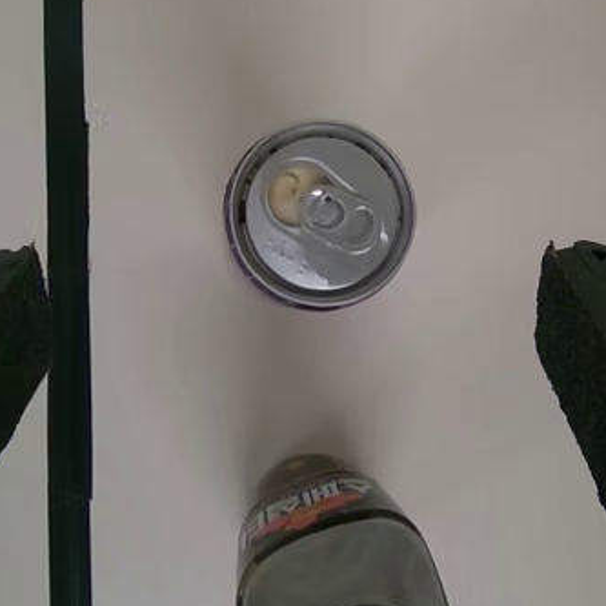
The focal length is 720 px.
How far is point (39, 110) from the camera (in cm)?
34.3
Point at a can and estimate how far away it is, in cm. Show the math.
Pixel: (317, 206)
Endpoints: (224, 216), (414, 216)
Size in the image = 414 - 224 = 190 px
True size ≈ 5.6 cm
Distance = focal length × true size / size in the image = 720 × 5.6 / 190 = 21.2 cm
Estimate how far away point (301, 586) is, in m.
0.213
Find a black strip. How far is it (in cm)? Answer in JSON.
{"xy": [66, 130], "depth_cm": 34.4}
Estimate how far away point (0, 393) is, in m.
0.097
